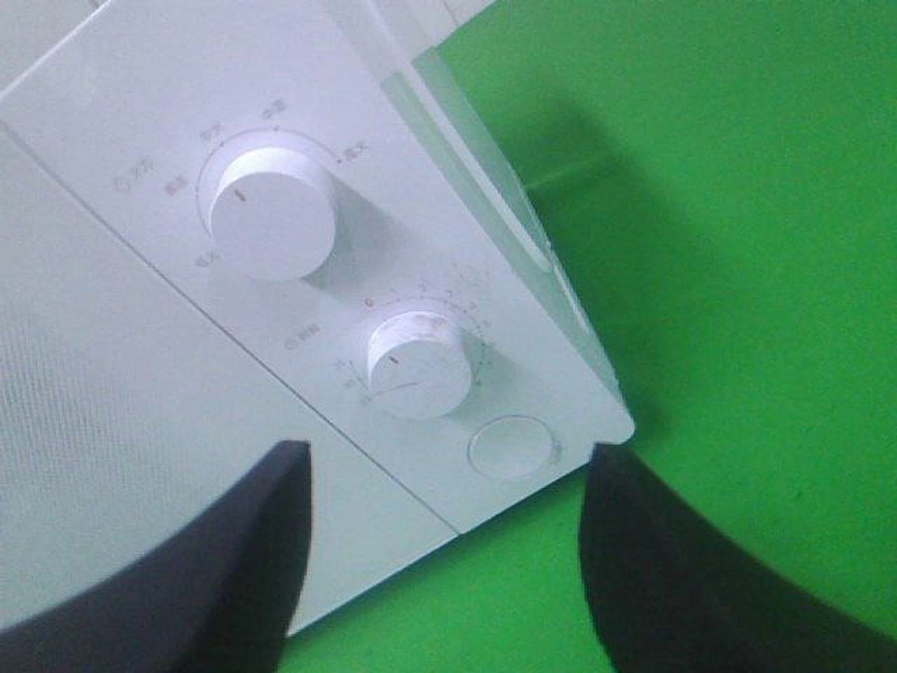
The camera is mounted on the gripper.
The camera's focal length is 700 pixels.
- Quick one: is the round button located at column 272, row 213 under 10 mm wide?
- no
